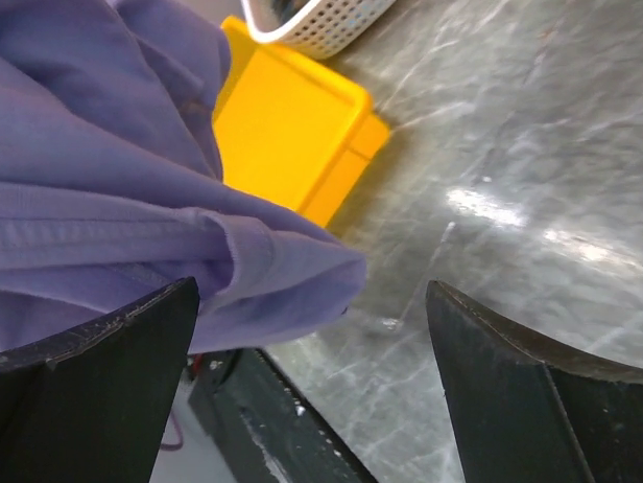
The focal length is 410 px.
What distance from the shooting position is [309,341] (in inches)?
16.42

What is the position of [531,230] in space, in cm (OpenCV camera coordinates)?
(15.2, -0.8, 29.3)

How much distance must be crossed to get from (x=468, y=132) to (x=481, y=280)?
0.129m

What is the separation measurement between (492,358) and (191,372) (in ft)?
1.704

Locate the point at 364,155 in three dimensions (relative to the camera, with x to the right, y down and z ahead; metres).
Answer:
(0.042, -0.083, 0.397)

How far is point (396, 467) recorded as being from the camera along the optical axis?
32.1cm

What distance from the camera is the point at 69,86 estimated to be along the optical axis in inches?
6.59

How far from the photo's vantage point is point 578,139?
28.5cm

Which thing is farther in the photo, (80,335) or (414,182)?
(414,182)

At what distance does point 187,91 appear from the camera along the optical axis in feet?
0.718

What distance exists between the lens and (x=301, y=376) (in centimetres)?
41.3

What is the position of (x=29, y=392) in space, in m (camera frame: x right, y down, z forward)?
(-0.048, 0.025, 0.067)

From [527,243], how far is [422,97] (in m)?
0.177

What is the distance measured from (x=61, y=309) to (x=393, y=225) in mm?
279

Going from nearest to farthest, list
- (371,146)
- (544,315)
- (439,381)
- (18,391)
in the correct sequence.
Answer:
(18,391) < (544,315) < (439,381) < (371,146)

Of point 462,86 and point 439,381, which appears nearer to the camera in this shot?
point 439,381

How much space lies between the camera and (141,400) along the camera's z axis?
106 mm

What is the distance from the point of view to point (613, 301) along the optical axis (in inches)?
9.82

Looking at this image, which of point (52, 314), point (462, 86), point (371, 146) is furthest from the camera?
point (371, 146)

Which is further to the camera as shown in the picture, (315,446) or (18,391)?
(315,446)

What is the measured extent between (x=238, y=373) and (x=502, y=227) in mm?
331

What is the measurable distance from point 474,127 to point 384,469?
0.956ft

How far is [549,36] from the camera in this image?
0.317m
